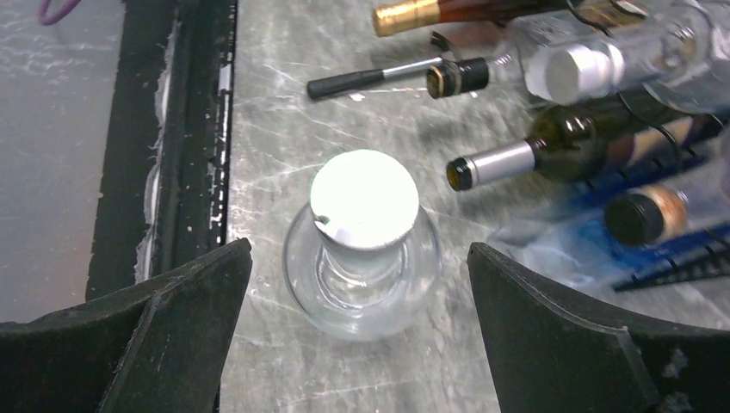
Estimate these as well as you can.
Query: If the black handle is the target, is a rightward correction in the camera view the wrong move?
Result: yes
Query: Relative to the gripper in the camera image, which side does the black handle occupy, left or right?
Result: left
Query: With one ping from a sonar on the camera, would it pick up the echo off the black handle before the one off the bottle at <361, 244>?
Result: no
